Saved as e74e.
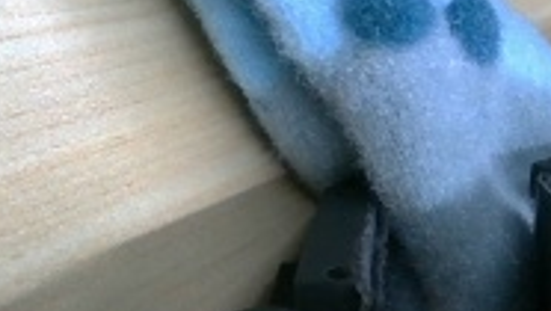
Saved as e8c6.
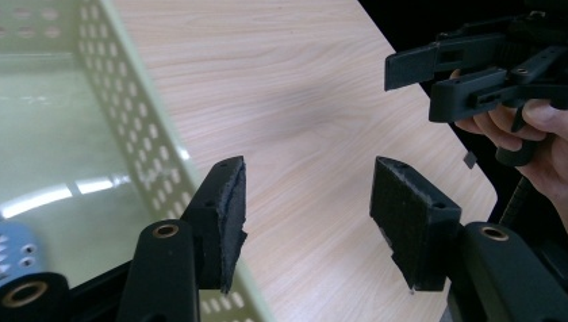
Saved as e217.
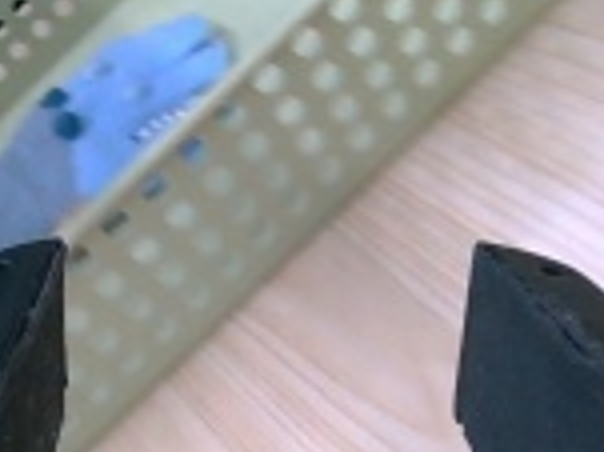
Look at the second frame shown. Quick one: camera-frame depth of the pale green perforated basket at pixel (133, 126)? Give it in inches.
7.6 inches
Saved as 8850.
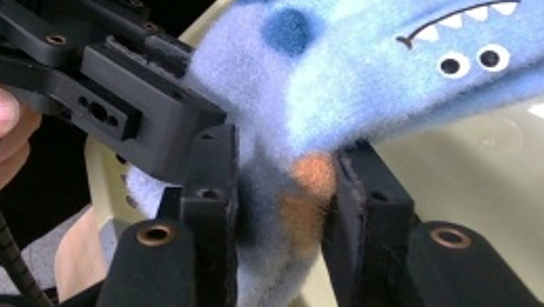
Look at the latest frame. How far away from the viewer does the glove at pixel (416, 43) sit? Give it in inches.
3.3 inches
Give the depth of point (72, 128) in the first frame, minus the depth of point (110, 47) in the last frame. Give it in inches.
-1.6 inches
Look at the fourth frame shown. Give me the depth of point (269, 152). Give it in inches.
3.6 inches
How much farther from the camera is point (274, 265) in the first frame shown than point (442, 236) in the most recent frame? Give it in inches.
1.1 inches
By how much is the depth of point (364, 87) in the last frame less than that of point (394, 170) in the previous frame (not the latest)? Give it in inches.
8.5 inches
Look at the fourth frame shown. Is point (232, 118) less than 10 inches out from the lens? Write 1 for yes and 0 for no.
1
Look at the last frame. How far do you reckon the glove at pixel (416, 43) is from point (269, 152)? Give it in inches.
1.3 inches
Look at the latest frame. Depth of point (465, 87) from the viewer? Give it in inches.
3.1 inches
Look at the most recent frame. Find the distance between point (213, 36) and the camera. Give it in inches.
4.8 inches
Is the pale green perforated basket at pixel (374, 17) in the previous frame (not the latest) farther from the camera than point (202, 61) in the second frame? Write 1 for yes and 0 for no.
0
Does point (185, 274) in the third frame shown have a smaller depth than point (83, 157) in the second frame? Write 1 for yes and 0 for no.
0
